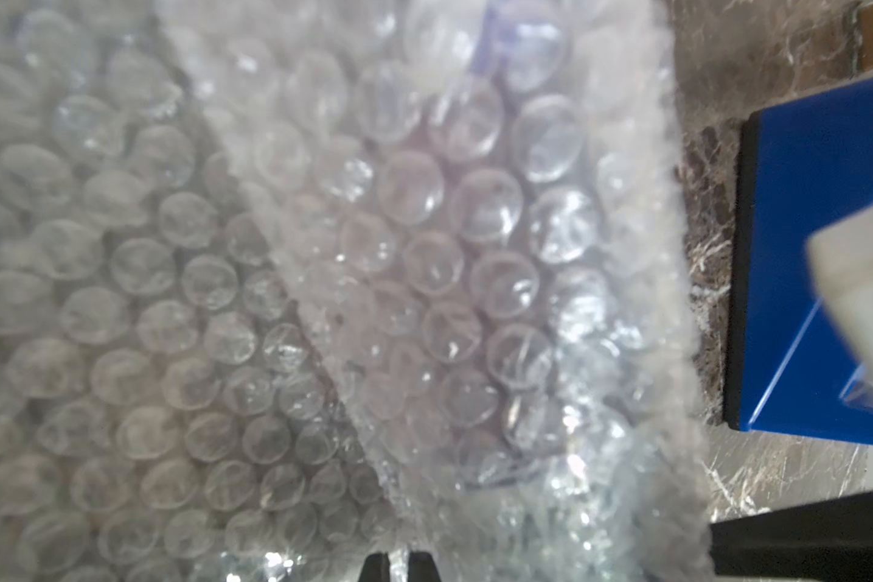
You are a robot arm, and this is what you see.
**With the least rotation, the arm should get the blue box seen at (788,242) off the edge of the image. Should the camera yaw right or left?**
Left.

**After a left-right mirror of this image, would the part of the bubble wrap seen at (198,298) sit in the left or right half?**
Right.

